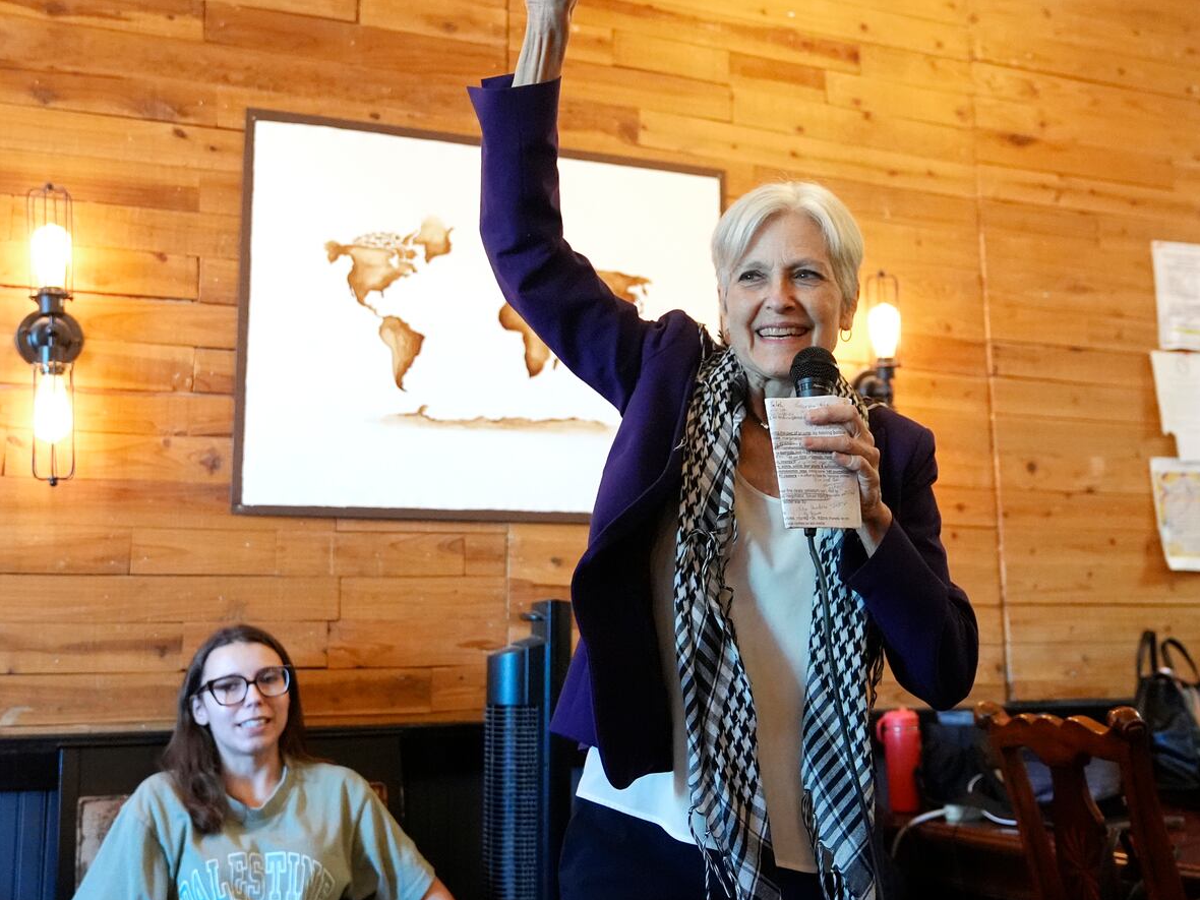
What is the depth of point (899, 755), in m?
3.14
